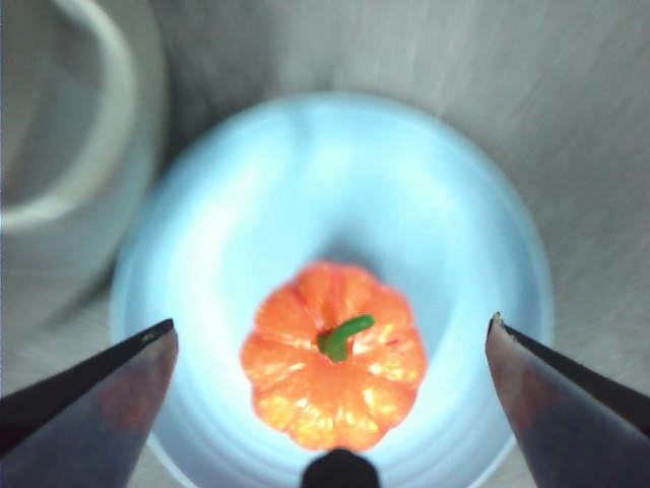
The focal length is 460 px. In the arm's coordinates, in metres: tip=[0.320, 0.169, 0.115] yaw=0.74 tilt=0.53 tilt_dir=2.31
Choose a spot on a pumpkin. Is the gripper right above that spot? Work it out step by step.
Pumpkin: pixel (335, 358)
Where the gripper would land: (332, 328)
Gap right in the image: about 0.002 m
Gap up in the image: about -0.011 m
Image right, in the arm's axes = (cos(yaw), sin(yaw)) = (cos(0.74), sin(0.74)) = (0.738, 0.674)
Image up, in the arm's axes = (-sin(yaw), cos(yaw)) = (-0.674, 0.738)
Move = gap right * image right + gap up * image up = 0.002 * (0.738, 0.674) + (-0.011) * (-0.674, 0.738) = (0.009, -0.007) m
Goal = tip + move = (0.320, 0.169) + (0.009, -0.007) = (0.329, 0.162) m
Distance to move = sqrt(0.009^2 + (-0.007)^2) = 0.011 m
Lined up (within 0.02 m)? 0.011 < 0.02, so yes
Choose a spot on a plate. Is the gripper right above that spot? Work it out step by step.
Plate: pixel (337, 177)
Where the gripper would land: (332, 328)
Gap right in the image: about 0.003 m
Gap up in the image: about 0.077 m
Image right, in the arm's axes = (cos(yaw), sin(yaw)) = (cos(0.74), sin(0.74)) = (0.738, 0.674)
Image up, in the arm's axes = (-sin(yaw), cos(yaw)) = (-0.674, 0.738)
Move = gap right * image right + gap up * image up = 0.003 * (0.738, 0.674) + 0.077 * (-0.674, 0.738) = (-0.050, 0.059) m
Goal = tip + move = (0.320, 0.169) + (-0.050, 0.059) = (0.270, 0.228) m
Distance to move = sqrt((-0.050)^2 + 0.059^2) = 0.077 m
Lined up (within 0.02 m)? 0.077 >= 0.02, so no
